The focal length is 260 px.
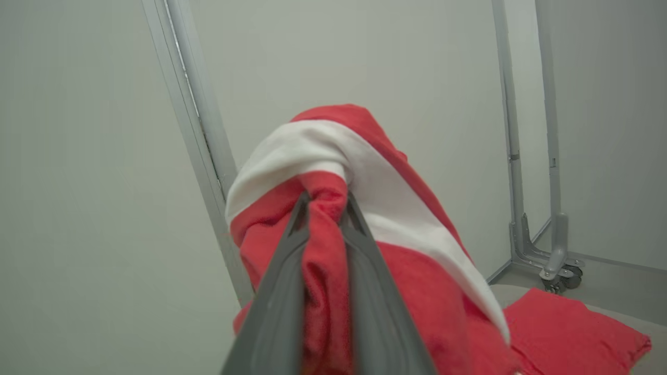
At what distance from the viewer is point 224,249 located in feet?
1.509

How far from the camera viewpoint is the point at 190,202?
0.427 meters

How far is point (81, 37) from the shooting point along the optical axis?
337mm

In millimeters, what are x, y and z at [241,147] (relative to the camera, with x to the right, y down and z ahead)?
(-162, -59, 444)

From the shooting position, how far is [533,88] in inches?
32.88

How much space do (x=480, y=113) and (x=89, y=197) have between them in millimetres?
930

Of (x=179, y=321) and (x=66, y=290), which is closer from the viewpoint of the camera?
(x=66, y=290)

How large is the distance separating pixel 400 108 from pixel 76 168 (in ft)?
2.003

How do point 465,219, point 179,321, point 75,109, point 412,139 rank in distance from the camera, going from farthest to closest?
1. point 465,219
2. point 412,139
3. point 179,321
4. point 75,109

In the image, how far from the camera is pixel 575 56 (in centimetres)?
63.4

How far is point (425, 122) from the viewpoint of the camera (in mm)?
656

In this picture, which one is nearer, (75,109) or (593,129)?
(75,109)

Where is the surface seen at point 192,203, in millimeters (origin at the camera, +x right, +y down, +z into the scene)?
(-240, 38, 429)

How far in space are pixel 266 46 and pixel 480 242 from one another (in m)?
0.812

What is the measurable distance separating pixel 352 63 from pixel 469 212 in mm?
559

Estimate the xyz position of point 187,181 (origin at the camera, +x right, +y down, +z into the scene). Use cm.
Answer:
(-24.4, 0.0, 42.3)

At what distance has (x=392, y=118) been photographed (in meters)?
0.607

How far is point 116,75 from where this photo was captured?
0.364 meters

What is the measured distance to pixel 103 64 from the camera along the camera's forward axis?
355 millimetres

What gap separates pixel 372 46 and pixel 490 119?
48.1cm

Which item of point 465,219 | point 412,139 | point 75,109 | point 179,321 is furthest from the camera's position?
point 465,219

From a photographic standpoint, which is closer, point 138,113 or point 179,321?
point 138,113

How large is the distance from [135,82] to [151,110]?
1.79 inches
